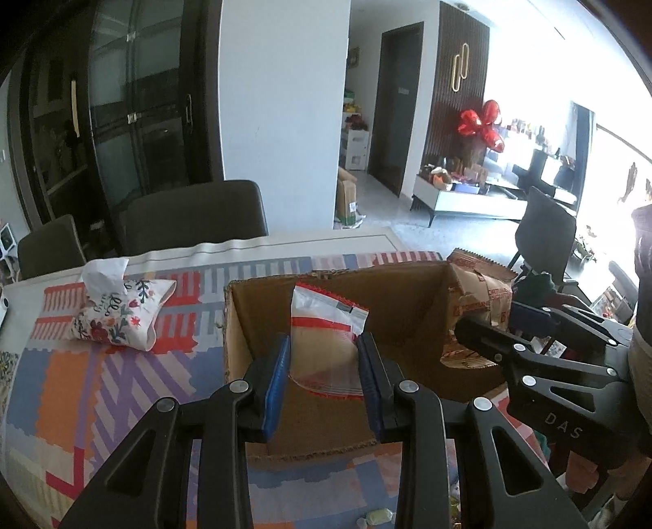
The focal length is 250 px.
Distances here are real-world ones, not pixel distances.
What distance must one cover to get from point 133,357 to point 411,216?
241.5cm

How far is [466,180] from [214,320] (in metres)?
2.402

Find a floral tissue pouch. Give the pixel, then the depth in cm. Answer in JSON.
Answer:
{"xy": [118, 318], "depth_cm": 27.0}

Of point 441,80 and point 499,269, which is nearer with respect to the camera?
point 499,269

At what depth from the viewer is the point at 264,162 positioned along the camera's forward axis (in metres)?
1.117

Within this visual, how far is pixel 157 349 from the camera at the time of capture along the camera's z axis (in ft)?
0.989

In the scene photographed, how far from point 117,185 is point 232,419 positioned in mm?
1599

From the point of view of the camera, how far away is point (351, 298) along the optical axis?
0.801 ft

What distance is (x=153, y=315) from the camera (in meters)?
0.319

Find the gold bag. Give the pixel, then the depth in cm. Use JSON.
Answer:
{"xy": [477, 301], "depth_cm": 12.8}

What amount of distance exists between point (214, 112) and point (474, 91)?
232.3 centimetres

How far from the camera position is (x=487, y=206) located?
2.125 meters

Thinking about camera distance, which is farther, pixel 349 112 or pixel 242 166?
pixel 349 112

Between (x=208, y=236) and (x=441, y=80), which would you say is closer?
(x=208, y=236)

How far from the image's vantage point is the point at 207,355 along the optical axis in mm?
308

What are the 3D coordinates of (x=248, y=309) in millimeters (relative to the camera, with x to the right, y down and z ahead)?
(-69, 30, 224)

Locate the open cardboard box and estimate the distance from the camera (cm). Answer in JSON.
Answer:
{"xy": [253, 326], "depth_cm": 24.2}

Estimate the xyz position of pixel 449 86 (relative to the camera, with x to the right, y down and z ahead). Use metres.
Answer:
(1.145, -1.728, 1.556)

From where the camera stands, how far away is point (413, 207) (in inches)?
93.17

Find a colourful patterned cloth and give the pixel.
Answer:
[82,391]

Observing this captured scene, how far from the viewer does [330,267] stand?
1.485 ft
